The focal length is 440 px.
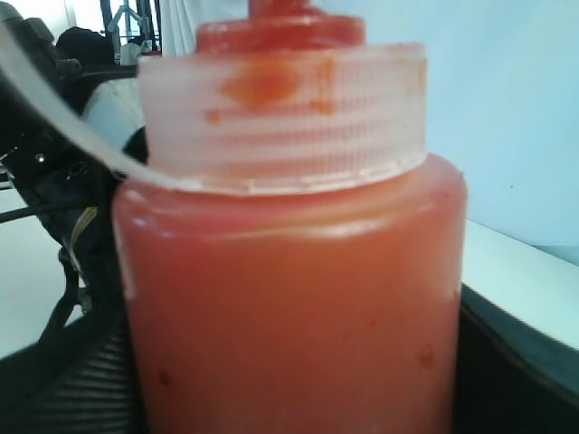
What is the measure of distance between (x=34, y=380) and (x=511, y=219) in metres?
0.608

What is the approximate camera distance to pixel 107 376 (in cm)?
8.1

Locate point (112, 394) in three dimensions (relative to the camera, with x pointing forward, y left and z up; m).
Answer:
(0.083, 0.032, -0.036)

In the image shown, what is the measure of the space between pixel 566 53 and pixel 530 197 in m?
0.170

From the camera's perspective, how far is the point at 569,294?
0.463 meters

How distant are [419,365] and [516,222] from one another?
564mm

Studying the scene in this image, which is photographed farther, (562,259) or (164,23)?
(164,23)

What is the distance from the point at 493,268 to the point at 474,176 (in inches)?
5.97

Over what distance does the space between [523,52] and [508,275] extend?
253mm

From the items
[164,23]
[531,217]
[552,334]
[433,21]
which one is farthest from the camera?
[164,23]

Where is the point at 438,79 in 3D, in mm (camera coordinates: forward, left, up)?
(636, -212, 171)

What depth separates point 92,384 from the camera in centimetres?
7.7

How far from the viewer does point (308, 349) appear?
0.069m

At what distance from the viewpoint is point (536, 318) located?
1.393 ft

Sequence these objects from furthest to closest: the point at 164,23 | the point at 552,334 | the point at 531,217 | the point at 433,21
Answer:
the point at 164,23 > the point at 433,21 > the point at 531,217 > the point at 552,334

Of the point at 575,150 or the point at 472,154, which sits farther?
the point at 472,154

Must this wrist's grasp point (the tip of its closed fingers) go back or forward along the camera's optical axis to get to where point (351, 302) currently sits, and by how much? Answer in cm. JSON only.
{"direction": "back", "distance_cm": 4.9}

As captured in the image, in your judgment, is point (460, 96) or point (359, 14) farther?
point (359, 14)

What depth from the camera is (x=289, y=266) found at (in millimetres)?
68

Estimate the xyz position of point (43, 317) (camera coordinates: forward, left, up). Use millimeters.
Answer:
(442, 240, -116)

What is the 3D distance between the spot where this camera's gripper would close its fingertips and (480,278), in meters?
0.434

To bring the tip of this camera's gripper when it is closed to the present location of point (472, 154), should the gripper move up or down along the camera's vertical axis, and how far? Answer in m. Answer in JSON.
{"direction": "up", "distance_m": 0.096}

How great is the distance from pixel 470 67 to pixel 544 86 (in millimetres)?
104

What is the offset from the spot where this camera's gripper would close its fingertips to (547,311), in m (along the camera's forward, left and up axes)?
(0.315, -0.249, -0.075)

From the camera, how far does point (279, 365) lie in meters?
0.069

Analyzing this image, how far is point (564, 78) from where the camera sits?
48.0cm

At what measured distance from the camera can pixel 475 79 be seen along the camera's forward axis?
1.902 feet
